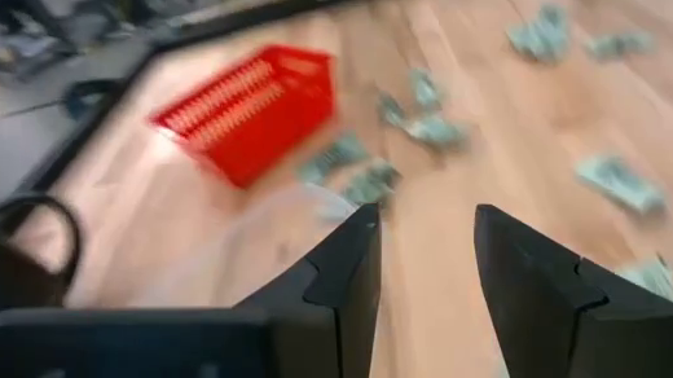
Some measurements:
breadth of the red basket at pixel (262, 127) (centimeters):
13.6
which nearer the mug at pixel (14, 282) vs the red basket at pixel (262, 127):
mug
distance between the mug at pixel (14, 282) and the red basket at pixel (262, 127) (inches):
7.3
